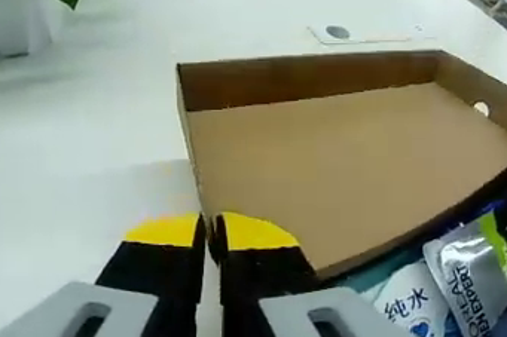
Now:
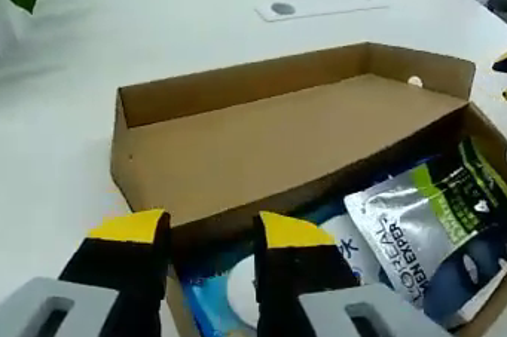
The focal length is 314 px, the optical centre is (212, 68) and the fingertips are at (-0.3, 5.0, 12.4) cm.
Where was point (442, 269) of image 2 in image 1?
[502, 318]
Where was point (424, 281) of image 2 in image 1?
[486, 330]
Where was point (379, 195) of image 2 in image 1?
[453, 244]
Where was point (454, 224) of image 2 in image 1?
out of view
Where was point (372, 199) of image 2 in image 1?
[447, 248]
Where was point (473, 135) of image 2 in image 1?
out of view
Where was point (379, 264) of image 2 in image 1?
[450, 313]
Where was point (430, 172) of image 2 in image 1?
[496, 220]
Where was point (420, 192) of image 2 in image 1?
[487, 241]
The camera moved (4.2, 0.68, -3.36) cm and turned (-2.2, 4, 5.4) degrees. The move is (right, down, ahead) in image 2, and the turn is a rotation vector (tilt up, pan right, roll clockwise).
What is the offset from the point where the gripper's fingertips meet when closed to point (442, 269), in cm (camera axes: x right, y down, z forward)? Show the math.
In image 1: (502, 318)
Lens distortion: too large to triangulate
Depth ≈ 13.0 cm
Right of the camera ≈ 14.9 cm
Down from the camera ≈ 13.1 cm
From the fingertips = (right, down, depth) - fingertips = (14.9, 13.1, 13.0) - (-0.3, 5.0, 12.4) = (15.2, 8.1, 0.6) cm
Between the fingers? no
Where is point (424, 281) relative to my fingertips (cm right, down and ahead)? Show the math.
In image 1: (486, 330)
Lens distortion: too large to triangulate
Depth ≈ 12.8 cm
Right of the camera ≈ 13.3 cm
Down from the camera ≈ 13.3 cm
From the fingertips = (right, down, depth) - fingertips = (13.3, 13.3, 12.8) - (-0.3, 5.0, 12.4) = (13.6, 8.3, 0.4) cm
Between the fingers? no
